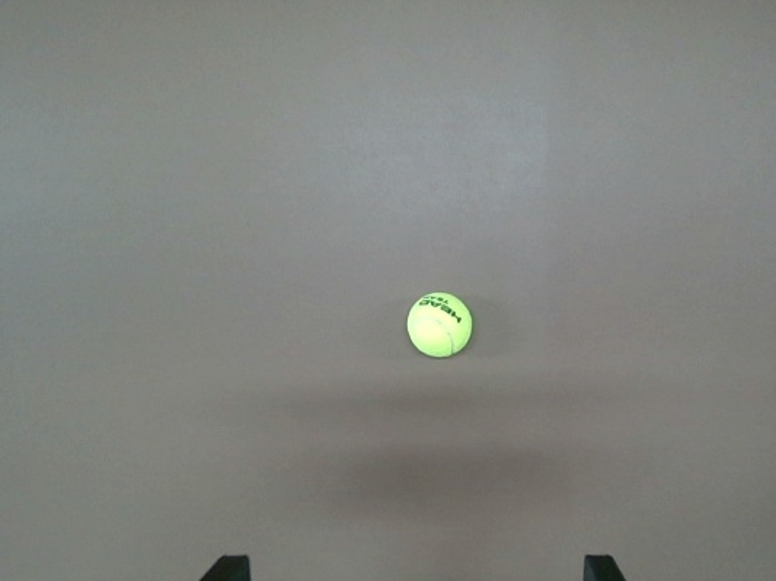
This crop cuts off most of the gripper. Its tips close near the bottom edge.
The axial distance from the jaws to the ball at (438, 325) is 40 centimetres.
